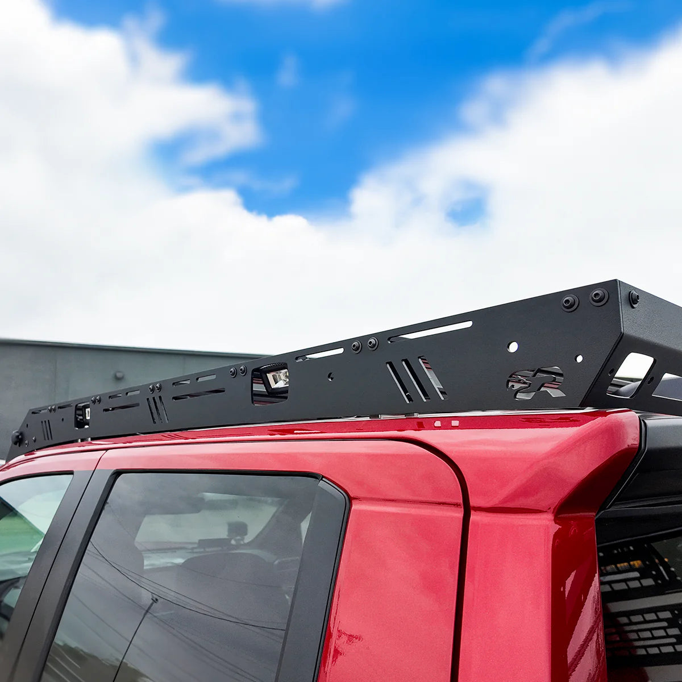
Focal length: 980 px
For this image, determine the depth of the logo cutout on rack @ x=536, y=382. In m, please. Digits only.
1.29

